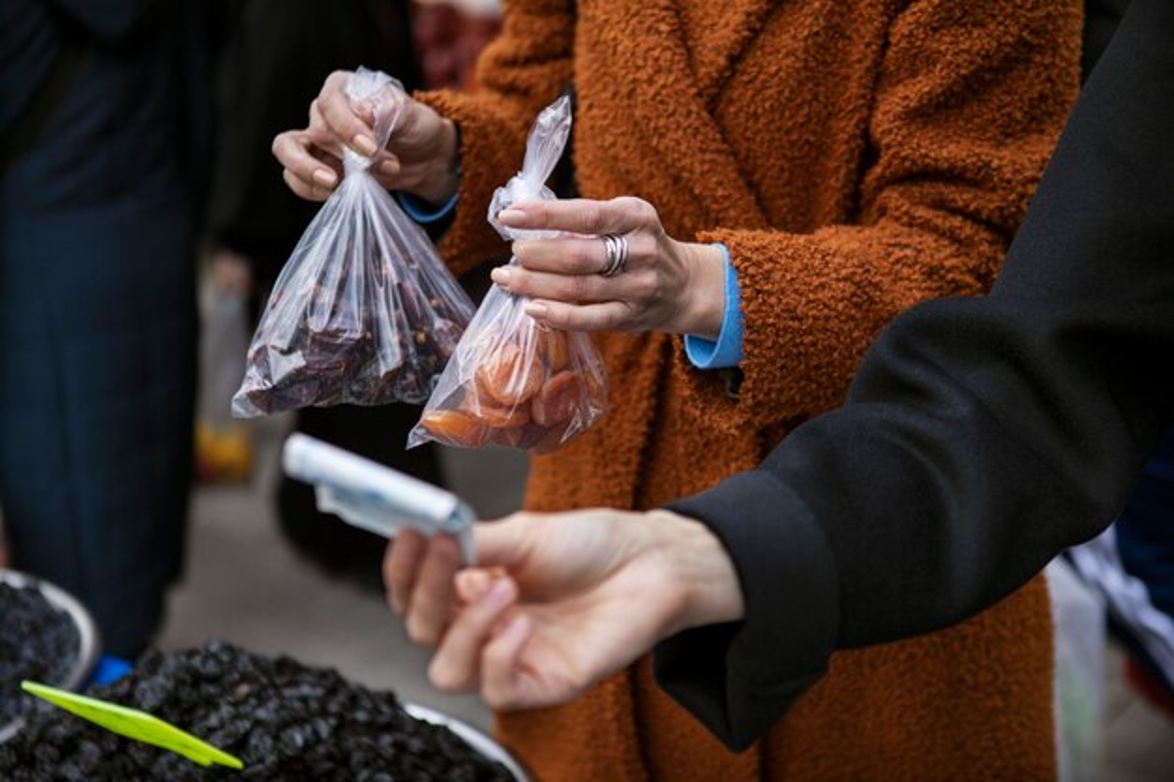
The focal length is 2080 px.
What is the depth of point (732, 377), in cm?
135.2
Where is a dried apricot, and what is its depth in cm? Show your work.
Location: (509, 375)
Edge pixels: (477, 368), (541, 383)
Span in pixels = sqrt((541 - 477)^2 + (383 - 368)^2) = 66 px
Physical span ≈ 4.1 cm
Distance = focal length * physical span / span in pixels = 2080 * 4.1 / 66 = 129.2 cm
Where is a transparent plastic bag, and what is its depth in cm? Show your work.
Location: (516, 349)
Edge pixels: (505, 443), (561, 98)
Span in pixels = sqrt((561 - 505)^2 + (443 - 98)^2) = 350 px
Physical span ≈ 21.8 cm
Distance = focal length * physical span / span in pixels = 2080 * 21.8 / 350 = 129.6 cm
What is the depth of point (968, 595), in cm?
112.9
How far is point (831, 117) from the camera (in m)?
1.391
